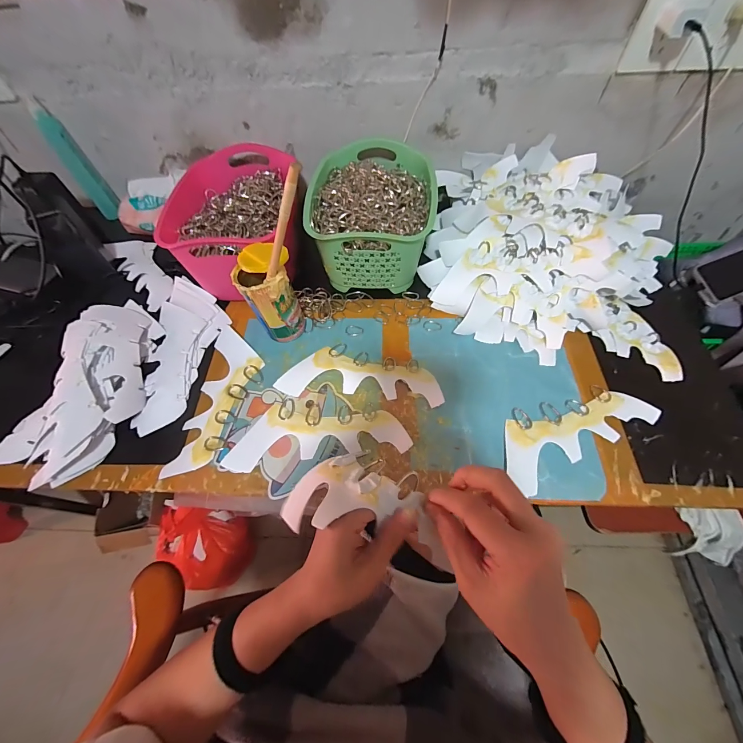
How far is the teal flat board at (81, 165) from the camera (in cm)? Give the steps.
Endpoints: (38, 109), (117, 217)
Real size ≈ 25.9 cm
Size in the image = √((117 - 38)² + (217 - 109)²) = 134 px
Focal length ≈ 320 px
Distance = focal length · real size / size in the image = 320 · 25.9 / 134 = 61.9 cm
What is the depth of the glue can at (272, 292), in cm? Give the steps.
Endpoints: (256, 242), (281, 342)
Real size ≈ 15.0 cm
Size in the image = √((281 - 256)² + (342 - 242)²) = 103 px
Distance = focal length · real size / size in the image = 320 · 15.0 / 103 = 46.6 cm
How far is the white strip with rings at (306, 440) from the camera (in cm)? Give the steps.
Endpoints: (220, 463), (411, 438)
Real size ≈ 25.8 cm
Size in the image = √((411 - 220)² + (463 - 438)²) = 193 px
Distance = focal length · real size / size in the image = 320 · 25.8 / 193 = 42.8 cm
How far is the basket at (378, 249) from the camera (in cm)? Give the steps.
Endpoints: (370, 138), (370, 290)
Real size ≈ 26.6 cm
Size in the image = 290 - 138 = 152 px
Distance = focal length · real size / size in the image = 320 · 26.6 / 152 = 56.0 cm
